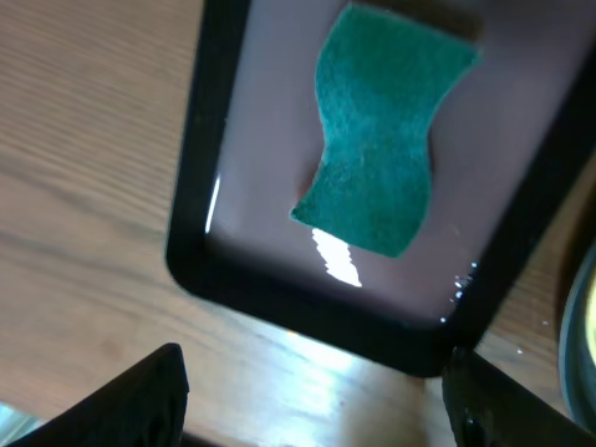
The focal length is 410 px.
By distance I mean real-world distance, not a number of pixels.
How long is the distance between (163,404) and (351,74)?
6.38 inches

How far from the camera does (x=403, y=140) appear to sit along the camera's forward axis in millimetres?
201

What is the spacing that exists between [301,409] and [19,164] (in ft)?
0.914

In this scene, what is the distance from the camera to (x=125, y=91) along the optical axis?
9.97 inches

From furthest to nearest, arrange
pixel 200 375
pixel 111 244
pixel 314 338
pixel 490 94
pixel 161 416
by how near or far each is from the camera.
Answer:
pixel 200 375, pixel 111 244, pixel 314 338, pixel 490 94, pixel 161 416

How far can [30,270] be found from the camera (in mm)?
330

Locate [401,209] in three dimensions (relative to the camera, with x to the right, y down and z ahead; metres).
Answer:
(0.055, -0.007, 0.214)

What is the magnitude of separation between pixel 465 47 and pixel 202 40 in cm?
12.2

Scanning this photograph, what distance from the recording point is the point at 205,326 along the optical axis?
31.2 cm

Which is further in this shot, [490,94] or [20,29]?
[20,29]

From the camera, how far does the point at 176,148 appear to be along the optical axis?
261 millimetres

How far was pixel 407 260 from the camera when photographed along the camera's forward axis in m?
0.252

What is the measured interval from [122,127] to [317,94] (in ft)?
0.445

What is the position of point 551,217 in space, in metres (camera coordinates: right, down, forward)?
(0.121, -0.003, 0.186)

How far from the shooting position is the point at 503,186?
0.729 feet

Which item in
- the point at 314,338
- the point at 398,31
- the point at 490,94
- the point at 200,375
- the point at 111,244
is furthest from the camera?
the point at 200,375

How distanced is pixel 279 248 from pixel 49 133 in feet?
0.569

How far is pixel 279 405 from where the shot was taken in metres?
0.328

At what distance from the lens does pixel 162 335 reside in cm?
32.5

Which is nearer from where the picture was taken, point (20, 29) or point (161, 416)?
point (161, 416)

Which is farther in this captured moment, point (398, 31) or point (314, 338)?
point (314, 338)

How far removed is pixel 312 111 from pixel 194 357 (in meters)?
0.217

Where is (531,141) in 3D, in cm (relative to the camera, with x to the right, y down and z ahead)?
(12.6, -4.4, 21.0)
